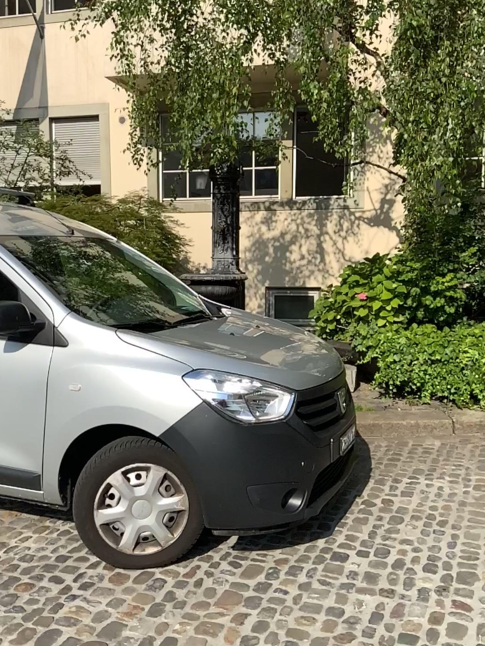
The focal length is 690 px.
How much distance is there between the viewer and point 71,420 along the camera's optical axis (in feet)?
10.3

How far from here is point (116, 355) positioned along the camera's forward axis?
3164mm

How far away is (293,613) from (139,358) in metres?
1.24

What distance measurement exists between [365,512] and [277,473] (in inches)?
36.6

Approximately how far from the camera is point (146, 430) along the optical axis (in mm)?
3056

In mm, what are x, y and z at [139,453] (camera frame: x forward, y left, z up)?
(3086, 458, -583)

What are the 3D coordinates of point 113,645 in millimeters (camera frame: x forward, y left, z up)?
(2542, 473, -1188)

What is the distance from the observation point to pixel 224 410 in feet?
9.61

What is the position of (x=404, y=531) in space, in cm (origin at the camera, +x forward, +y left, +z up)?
(350, -81, -105)

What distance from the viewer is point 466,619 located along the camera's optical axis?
2.71 meters

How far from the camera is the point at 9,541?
3.38 metres

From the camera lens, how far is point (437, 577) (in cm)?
304

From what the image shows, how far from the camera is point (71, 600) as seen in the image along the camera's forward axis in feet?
9.32

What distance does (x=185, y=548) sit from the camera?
3.20 m
